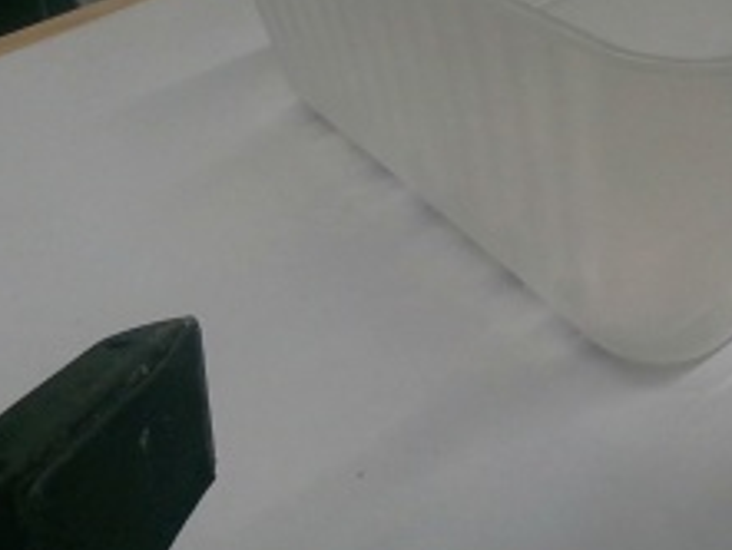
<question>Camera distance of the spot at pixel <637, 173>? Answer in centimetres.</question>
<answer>13.1 centimetres</answer>
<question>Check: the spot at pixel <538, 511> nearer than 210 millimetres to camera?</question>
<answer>yep</answer>
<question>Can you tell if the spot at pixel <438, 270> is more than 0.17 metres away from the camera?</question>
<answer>yep</answer>
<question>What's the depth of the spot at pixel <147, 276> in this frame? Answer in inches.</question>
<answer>9.7 inches</answer>
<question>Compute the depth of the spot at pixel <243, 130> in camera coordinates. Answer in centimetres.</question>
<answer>30.1 centimetres</answer>
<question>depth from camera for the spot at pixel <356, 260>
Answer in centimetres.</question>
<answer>23.2 centimetres</answer>
